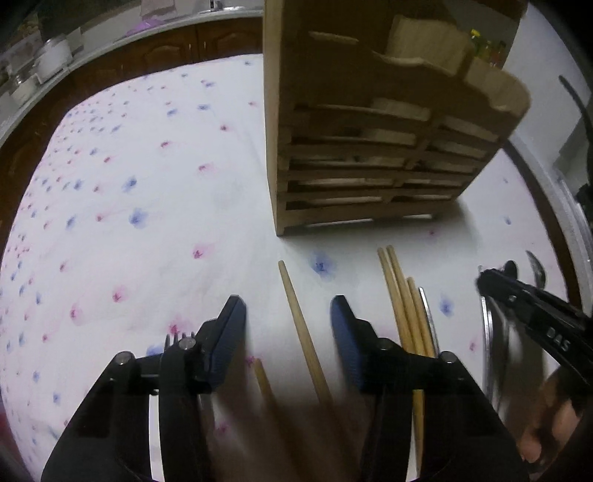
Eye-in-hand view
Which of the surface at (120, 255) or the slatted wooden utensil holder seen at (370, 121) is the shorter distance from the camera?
The slatted wooden utensil holder seen at (370, 121).
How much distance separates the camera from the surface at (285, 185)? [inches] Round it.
4 inches.
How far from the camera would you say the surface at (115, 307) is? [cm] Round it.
12 centimetres.
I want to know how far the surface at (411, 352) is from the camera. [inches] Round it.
5 inches.
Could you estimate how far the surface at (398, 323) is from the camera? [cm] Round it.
13 centimetres.
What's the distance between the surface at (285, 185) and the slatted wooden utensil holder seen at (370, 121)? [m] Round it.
0.05 metres.
